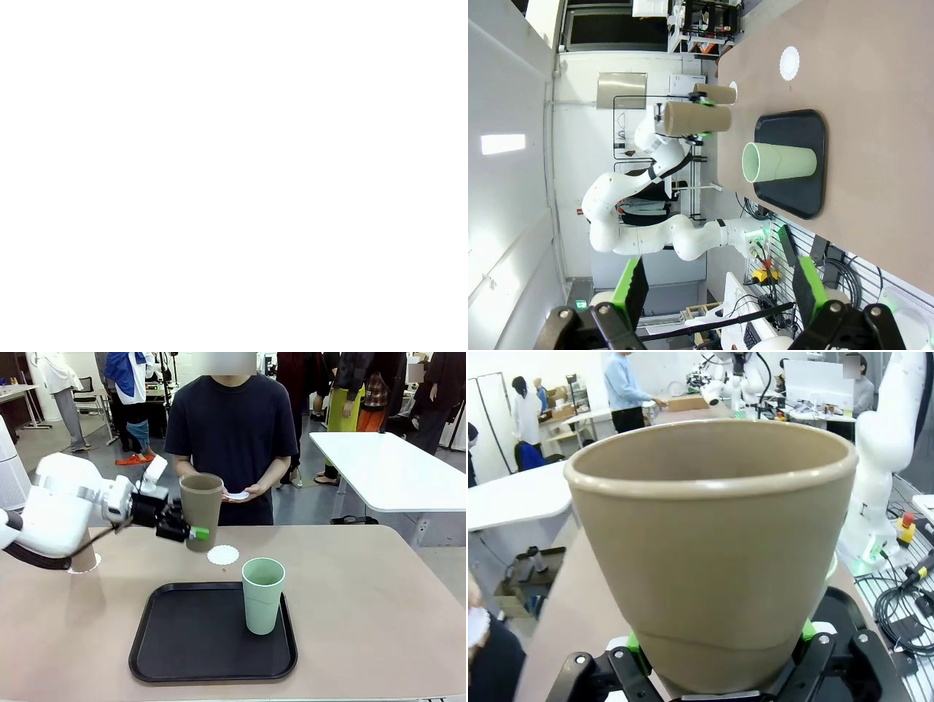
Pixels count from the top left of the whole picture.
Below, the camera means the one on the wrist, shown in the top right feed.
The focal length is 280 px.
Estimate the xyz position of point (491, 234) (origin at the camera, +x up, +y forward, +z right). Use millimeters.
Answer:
(-577, 2110, -2094)

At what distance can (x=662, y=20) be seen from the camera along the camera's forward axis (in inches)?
164.65

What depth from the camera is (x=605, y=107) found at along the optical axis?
4159 mm

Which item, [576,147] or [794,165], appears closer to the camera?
[794,165]

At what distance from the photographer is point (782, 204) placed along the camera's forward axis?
0.75 m

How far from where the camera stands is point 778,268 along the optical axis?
40.80 inches

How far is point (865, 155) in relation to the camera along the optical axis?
0.46 meters

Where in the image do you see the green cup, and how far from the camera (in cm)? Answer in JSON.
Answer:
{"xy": [779, 162], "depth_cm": 56.3}

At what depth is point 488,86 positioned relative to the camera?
6.806ft

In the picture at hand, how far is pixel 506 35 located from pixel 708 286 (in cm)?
479.4

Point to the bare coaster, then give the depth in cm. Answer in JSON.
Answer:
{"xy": [790, 63], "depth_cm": 67.5}

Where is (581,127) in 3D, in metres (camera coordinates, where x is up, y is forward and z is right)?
(0.781, 4.128, -1.942)

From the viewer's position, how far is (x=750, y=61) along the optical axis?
90.3 cm

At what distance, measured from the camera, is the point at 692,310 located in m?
3.78

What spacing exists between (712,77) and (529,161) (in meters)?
3.03

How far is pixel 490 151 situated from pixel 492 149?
1.69 inches

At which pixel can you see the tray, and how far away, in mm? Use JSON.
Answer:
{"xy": [794, 189], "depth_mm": 693}

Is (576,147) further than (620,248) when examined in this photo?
Yes

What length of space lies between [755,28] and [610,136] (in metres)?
2.79
